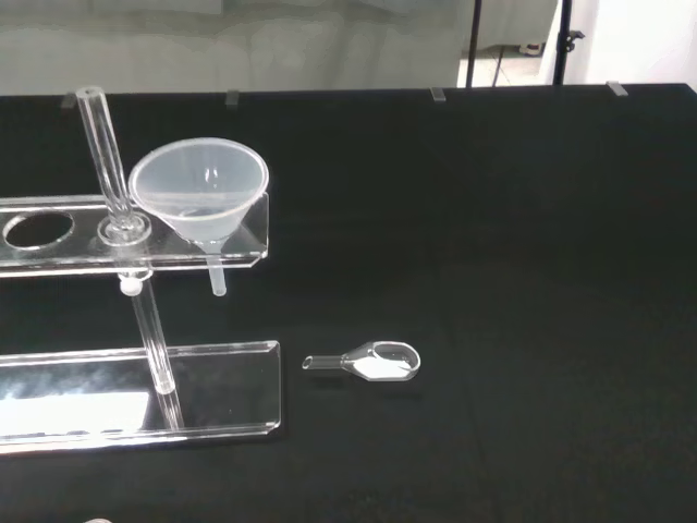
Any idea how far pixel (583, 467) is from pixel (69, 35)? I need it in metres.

approx. 1.166 m

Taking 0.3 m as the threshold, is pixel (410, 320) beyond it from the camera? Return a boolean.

true

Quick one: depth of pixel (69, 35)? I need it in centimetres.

approx. 125.1 cm

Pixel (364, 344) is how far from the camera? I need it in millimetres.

approx. 628 mm

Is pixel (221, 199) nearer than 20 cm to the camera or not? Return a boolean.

false

